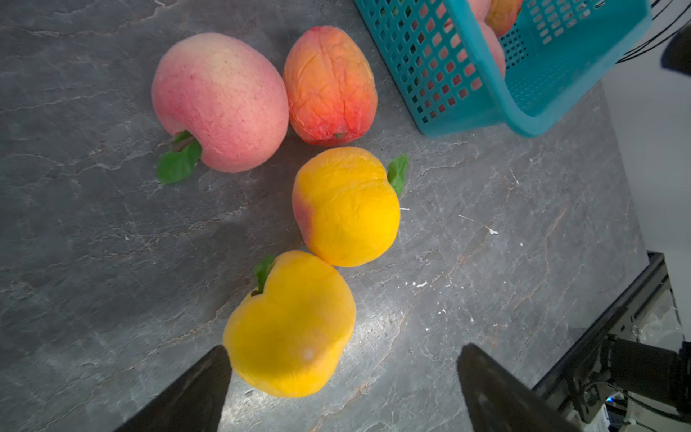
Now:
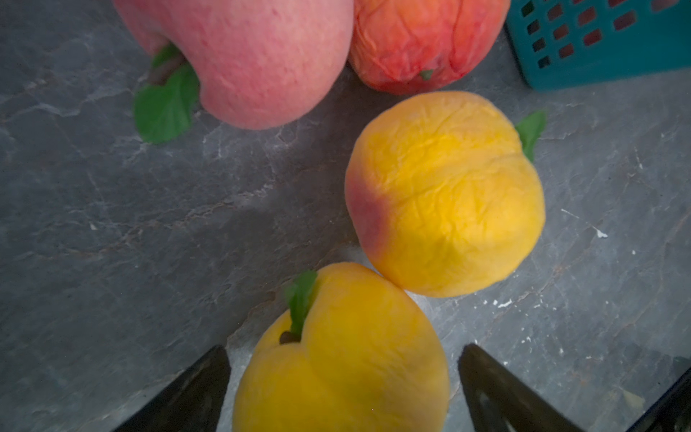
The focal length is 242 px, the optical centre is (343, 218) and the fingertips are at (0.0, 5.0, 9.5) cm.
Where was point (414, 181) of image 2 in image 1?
[321, 196]
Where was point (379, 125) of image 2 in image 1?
[305, 167]
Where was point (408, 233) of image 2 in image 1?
[320, 224]
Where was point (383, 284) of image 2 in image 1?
[313, 257]
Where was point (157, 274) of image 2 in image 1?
[168, 268]
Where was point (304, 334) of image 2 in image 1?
[265, 287]
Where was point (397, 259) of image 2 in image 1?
[318, 240]
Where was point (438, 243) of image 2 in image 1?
[336, 228]
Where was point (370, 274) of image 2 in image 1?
[307, 254]
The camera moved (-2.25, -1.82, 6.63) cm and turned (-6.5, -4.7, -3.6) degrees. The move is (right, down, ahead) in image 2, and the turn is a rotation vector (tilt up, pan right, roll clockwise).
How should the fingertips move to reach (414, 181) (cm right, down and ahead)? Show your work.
Same point in image 1: (321, 196)
Lens distortion: small
Without the rotation = (321, 196) rotated by (6.5, 4.7, 3.6) degrees = (343, 167)
Disparity in x = 343 - 414 = -71 px
Pixels from centre = 343 - 343 = 0 px
Depth = (focal length × move right - pixels from centre × move ahead) / disparity = (242 × (-2.25) - 0 × 6.63) / (-71) = (-544.5 - 0) / (-71) = -544.5 / (-71) = 7.7 cm
Right of the camera = (x - centre x) × depth / focal length = (414 - 343) × 7.7 / 242 = 2.3 cm
Down from the camera = (y - centre y) × depth / focal length = (181 - 218) × 7.7 / 242 = -1.2 cm
From the fingertips = (right, down, depth) - fingertips = (2.3, -1.2, 7.7) - (0.0, 5.0, 9.5) = (2.3, -6.2, -1.8) cm
Between the fingers? no
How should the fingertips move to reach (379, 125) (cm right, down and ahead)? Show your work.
Same point in image 1: (305, 167)
Lens distortion: small
Without the rotation = (305, 167) rotated by (6.5, 4.7, 3.6) degrees = (328, 136)
Disparity in x = 328 - 379 = -51 px
Pixels from centre = 328 - 343 = -15 px
Depth = (focal length × move right - pixels from centre × move ahead) / disparity = (242 × (-2.25) - (-15) × 6.63) / (-51) = (-544.5 - (-99.45)) / (-51) = -445.05 / (-51) = 8.7 cm
Right of the camera = (x - centre x) × depth / focal length = (379 - 343) × 8.7 / 242 = 1.3 cm
Down from the camera = (y - centre y) × depth / focal length = (125 - 218) × 8.7 / 242 = -3.3 cm
From the fingertips = (right, down, depth) - fingertips = (1.3, -3.3, 8.7) - (0.0, 5.0, 9.5) = (1.3, -8.3, -0.8) cm
Between the fingers? no
